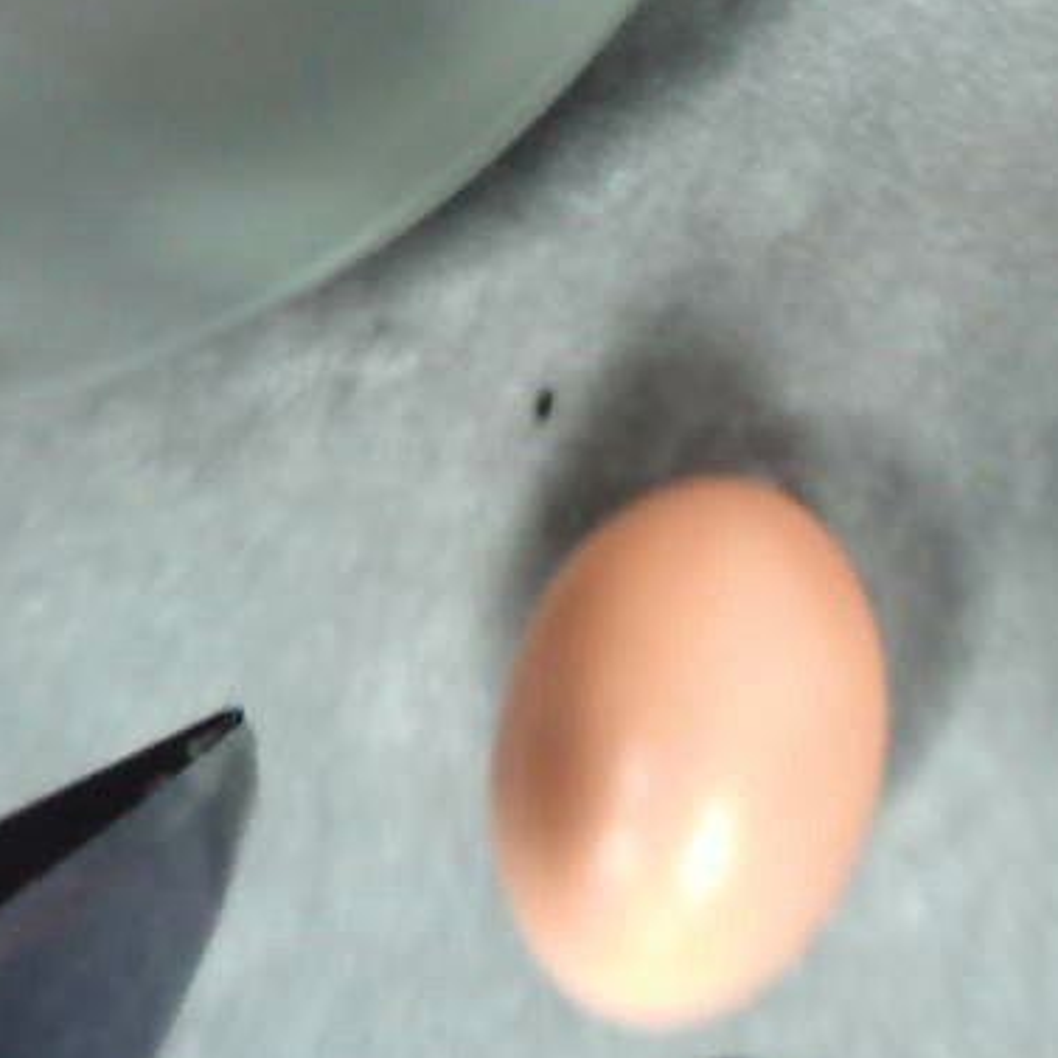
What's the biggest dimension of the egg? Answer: 6.0 cm
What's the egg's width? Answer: 4.2 cm
